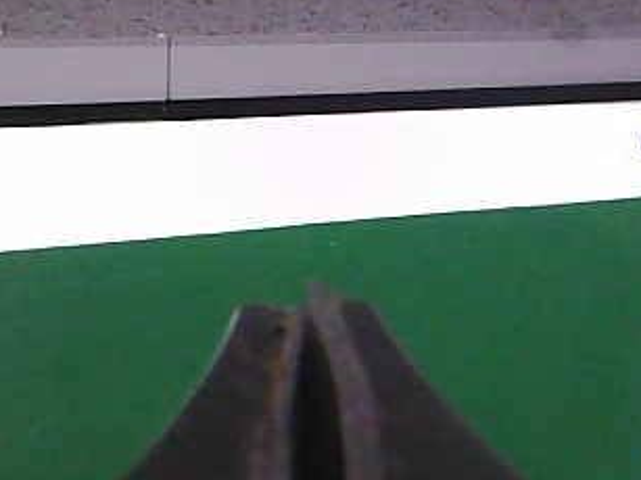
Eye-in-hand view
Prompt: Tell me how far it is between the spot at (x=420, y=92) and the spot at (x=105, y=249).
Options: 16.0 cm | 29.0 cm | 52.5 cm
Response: 29.0 cm

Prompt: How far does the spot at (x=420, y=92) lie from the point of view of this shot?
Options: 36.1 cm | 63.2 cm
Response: 63.2 cm

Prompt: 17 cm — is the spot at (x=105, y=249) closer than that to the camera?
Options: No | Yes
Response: No

